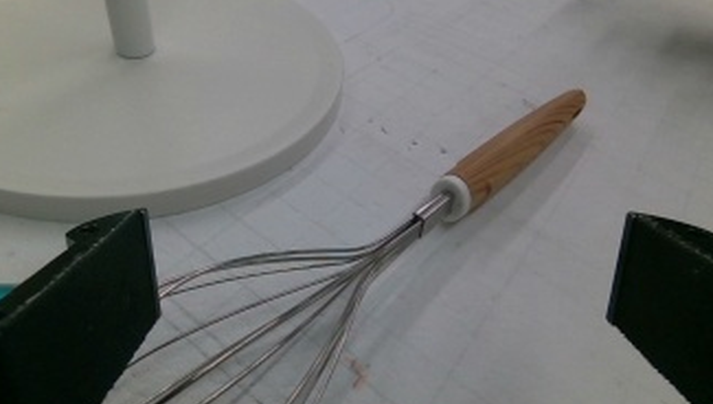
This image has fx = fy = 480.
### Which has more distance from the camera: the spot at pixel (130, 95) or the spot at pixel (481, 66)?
The spot at pixel (481, 66)

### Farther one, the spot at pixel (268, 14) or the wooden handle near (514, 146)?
The spot at pixel (268, 14)

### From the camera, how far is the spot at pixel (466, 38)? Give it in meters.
0.32 meters

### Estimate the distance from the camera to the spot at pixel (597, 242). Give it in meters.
0.20 meters

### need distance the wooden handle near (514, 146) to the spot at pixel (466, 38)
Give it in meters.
0.14 meters

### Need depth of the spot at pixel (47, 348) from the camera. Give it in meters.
0.06 meters

